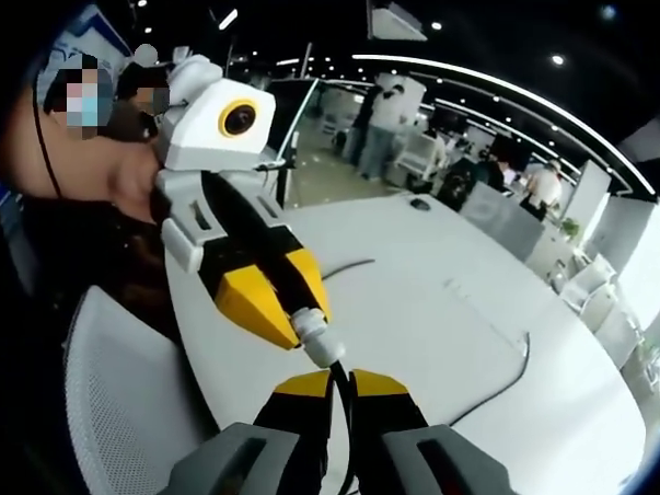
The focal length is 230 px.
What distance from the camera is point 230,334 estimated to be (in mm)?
325

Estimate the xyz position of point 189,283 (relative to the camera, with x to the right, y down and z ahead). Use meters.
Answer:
(-0.270, 0.065, 0.384)

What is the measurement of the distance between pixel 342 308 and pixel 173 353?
311 millimetres

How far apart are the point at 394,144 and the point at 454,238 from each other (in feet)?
9.150

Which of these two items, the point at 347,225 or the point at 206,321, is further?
the point at 347,225

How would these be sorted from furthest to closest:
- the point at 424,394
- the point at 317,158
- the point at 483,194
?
the point at 317,158
the point at 483,194
the point at 424,394

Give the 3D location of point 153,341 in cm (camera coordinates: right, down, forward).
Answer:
(-26.3, 13.4, 24.9)

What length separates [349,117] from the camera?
4.406 metres

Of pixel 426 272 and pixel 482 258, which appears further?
pixel 482 258

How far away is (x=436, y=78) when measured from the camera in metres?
3.794

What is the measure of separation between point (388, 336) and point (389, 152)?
10.908 feet

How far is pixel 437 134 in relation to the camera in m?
2.535

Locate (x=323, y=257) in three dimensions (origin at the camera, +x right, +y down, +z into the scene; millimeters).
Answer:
(-15, 24, 532)

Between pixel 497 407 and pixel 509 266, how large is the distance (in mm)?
664

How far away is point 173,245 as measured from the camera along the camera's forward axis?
10.9 centimetres

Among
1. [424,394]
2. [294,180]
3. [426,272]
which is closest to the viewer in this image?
[424,394]

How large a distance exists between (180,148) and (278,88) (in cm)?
65.8

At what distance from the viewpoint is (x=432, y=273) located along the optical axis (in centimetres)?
57.3

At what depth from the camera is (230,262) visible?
0.114 meters

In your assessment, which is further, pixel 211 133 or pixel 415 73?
pixel 415 73

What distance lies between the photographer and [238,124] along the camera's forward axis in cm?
13.1

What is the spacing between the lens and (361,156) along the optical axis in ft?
11.068

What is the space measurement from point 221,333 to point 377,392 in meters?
0.322
